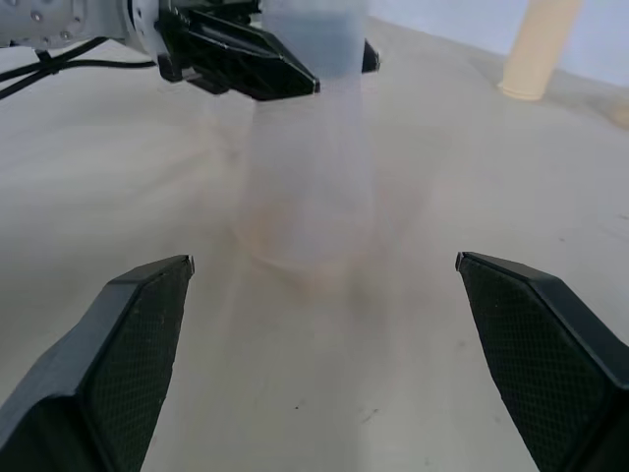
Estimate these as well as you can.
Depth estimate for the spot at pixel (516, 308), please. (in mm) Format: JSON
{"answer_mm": 76}

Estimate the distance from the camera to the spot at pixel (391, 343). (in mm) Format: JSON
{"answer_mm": 191}

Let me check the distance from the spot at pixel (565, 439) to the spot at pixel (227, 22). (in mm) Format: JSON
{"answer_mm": 175}

